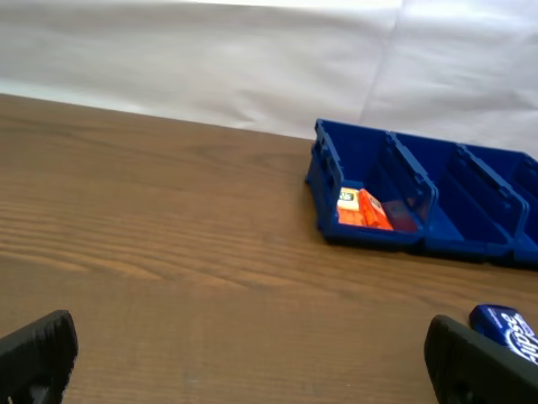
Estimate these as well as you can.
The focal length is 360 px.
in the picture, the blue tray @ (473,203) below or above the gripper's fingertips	Above
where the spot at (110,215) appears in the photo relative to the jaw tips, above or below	Above
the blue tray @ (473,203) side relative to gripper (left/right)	Right
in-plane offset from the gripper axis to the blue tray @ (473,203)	25.3 cm right; 11.9 cm down
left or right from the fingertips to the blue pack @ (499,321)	Right
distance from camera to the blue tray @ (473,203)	42.9 cm
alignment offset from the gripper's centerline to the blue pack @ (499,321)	20.5 cm right; 15.0 cm down
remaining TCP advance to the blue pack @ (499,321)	16.9 cm
